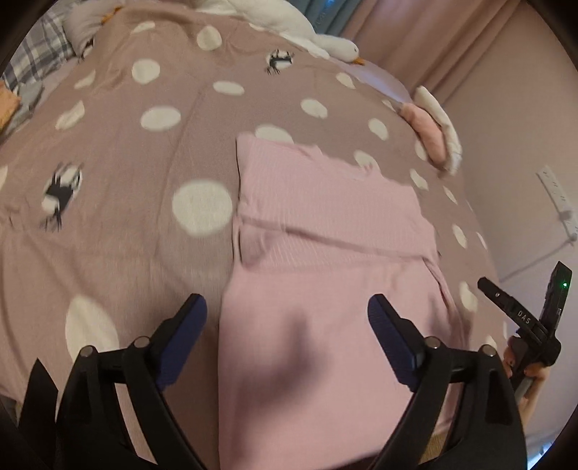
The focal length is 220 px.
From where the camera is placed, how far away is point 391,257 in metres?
0.293

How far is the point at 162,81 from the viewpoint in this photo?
310mm

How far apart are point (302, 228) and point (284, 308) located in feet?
0.313

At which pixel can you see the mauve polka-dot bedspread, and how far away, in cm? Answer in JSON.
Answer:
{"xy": [144, 202], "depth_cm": 19.7}

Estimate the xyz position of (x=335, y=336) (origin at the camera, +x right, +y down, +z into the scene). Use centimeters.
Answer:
(4.5, 9.9, 20.2)

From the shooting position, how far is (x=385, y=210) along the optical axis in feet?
1.145

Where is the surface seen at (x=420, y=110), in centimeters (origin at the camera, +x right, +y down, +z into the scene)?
(41.3, -39.9, 53.0)

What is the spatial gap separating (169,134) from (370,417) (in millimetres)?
436

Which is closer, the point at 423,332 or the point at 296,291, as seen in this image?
the point at 296,291

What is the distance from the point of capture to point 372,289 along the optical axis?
0.254m

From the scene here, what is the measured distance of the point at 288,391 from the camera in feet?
0.516

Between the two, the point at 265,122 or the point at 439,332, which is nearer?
the point at 439,332

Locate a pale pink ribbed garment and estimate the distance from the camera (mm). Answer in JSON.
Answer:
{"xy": [325, 231], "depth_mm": 267}

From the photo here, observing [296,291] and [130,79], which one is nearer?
[296,291]

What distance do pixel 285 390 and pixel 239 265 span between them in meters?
0.122

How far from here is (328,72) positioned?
0.489 metres

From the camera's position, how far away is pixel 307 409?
0.153m

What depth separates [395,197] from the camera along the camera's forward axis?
0.382 m

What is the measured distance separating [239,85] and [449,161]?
0.647 m

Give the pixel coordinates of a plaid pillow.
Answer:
(39, 58)
